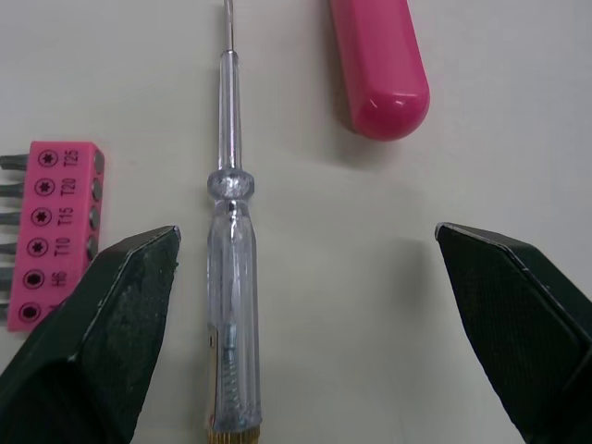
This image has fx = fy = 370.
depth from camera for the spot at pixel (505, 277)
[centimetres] The depth is 6.9 cm.
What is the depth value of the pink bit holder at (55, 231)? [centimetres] About 9.6 cm from the camera.
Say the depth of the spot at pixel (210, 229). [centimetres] 10.3 cm or so.
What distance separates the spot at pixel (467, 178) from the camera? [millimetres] Maybe 117 mm.
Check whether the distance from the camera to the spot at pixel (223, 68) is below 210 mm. Yes
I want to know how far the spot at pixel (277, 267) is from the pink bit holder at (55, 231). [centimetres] Around 6.1 cm.
